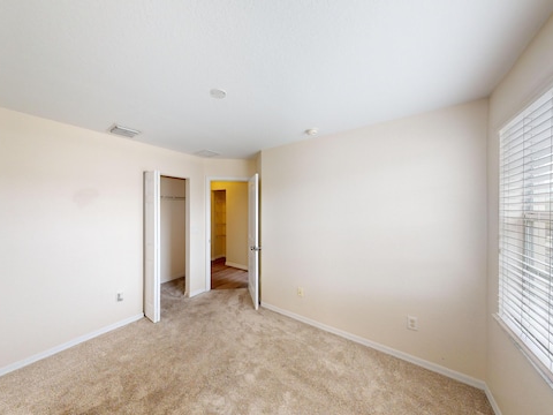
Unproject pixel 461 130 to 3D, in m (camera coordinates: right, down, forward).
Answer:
(1.52, -0.66, 2.12)

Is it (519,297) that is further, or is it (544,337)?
(519,297)

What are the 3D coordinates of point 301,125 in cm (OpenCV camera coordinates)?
(21, -90, 241)

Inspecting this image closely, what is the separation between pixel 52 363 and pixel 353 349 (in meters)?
2.99

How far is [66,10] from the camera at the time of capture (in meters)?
0.85

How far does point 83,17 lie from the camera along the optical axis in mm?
894

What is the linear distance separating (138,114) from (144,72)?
743 millimetres

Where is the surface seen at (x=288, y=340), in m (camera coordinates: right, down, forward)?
(0.08, 1.49, 2.46)

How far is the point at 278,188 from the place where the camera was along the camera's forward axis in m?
3.15

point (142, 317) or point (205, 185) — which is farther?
point (205, 185)

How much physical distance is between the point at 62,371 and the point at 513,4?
388 centimetres

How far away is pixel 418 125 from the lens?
2287 millimetres

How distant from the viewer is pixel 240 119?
2.14 m

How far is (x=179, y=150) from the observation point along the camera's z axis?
10.2ft

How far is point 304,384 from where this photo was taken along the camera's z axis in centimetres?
187

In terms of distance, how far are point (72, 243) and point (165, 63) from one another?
7.20 feet

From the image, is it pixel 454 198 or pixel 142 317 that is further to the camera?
pixel 142 317

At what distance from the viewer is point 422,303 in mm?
2274

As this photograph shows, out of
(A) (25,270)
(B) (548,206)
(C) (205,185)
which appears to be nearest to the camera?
(B) (548,206)

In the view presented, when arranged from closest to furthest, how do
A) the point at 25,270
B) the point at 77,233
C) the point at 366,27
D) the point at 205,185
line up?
the point at 366,27, the point at 25,270, the point at 77,233, the point at 205,185

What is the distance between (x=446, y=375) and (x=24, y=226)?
13.5 ft

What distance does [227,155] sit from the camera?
348cm

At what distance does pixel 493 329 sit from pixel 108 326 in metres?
3.75
